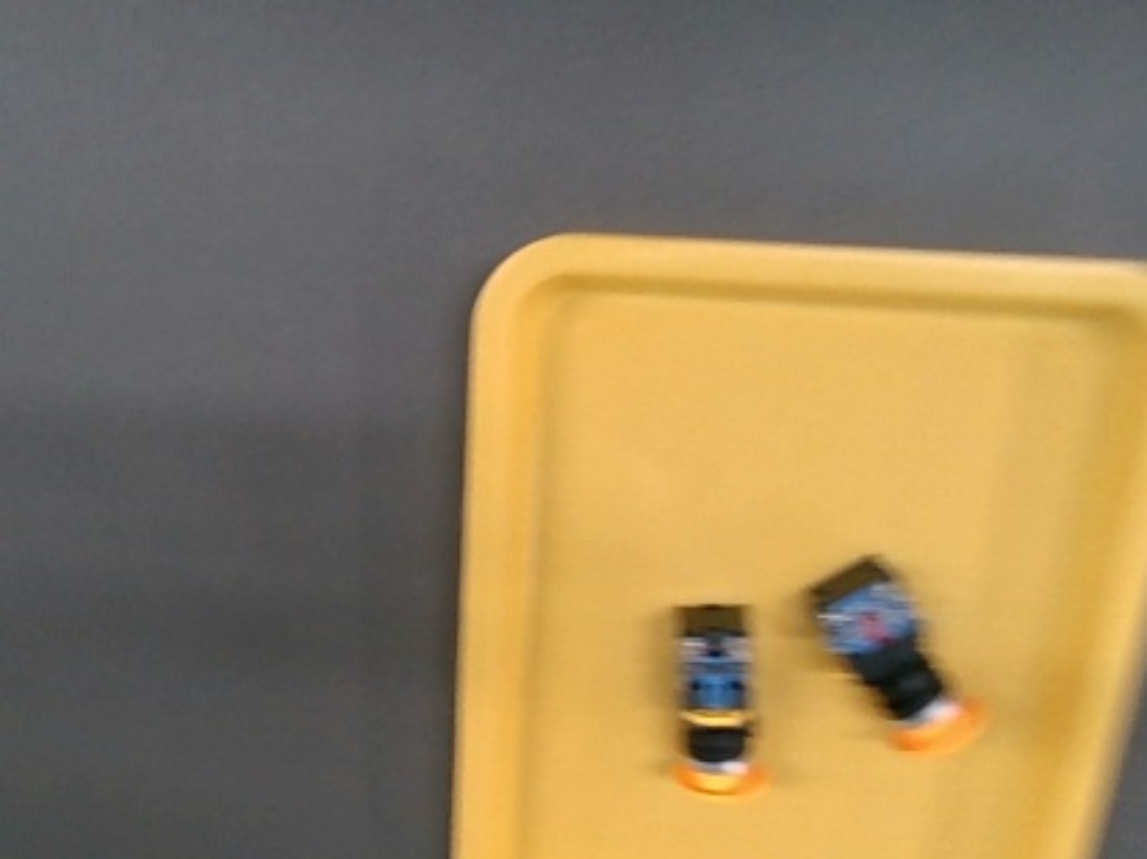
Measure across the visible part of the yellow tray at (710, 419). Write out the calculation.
Actual size: about 27.7 cm
Opposite edges: (464, 612), (1145, 646)
Apparent size = sqrt((1145 - 464)^2 + (646 - 612)^2) = 682 px
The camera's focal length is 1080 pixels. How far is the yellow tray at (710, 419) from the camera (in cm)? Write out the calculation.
Distance from the camera = focal length * actual size / apparent size = 1080 * 27.7 / 682 = 43.9 cm
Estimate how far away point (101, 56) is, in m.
0.438
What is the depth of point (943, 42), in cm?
38.7
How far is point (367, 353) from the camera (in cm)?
45.8
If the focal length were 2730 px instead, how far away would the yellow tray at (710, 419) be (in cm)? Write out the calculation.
Distance from the camera = focal length * actual size / apparent size = 2730 * 27.7 / 682 = 110.9 cm
